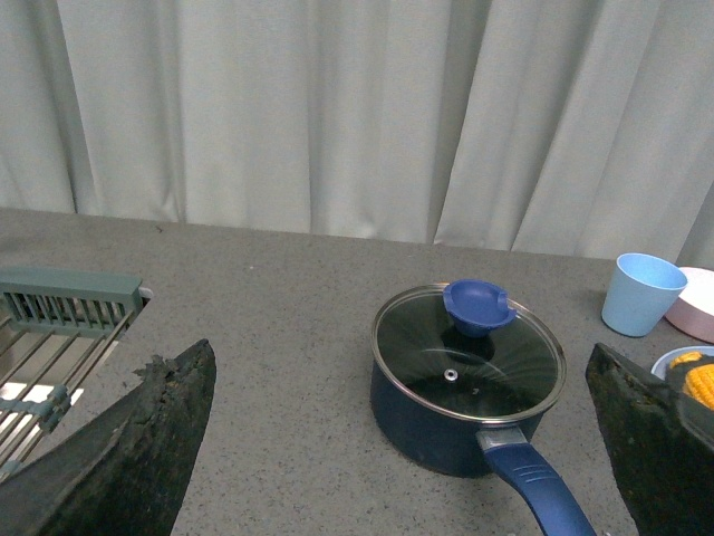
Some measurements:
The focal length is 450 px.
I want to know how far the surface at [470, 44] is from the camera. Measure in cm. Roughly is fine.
Estimated at 56 centimetres.
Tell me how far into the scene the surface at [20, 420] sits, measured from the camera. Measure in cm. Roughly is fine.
48 centimetres or so.
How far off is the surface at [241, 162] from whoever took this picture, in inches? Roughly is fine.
Somewhere near 26 inches.
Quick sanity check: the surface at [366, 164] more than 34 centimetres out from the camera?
Yes
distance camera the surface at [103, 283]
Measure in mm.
Somewhere near 576 millimetres.
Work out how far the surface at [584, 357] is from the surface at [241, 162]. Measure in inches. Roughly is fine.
Around 21 inches.
